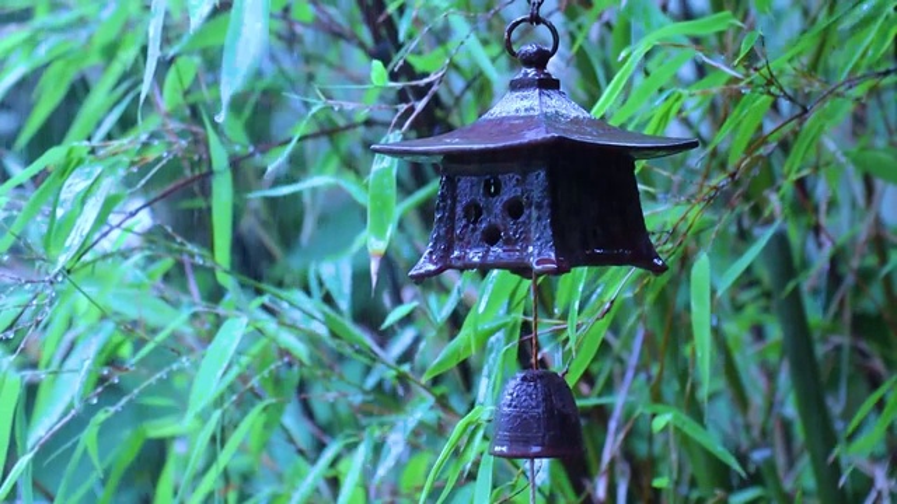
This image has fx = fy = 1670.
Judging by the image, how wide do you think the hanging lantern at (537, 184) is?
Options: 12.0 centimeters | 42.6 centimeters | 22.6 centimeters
12.0 centimeters

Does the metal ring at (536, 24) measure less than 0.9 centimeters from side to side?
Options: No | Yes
No

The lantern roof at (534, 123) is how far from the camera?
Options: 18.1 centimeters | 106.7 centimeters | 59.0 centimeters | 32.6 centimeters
59.0 centimeters

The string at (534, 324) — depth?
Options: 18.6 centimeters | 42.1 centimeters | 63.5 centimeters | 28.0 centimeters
63.5 centimeters

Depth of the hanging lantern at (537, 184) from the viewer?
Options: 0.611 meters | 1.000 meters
0.611 meters

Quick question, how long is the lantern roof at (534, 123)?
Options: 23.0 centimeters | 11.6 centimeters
11.6 centimeters

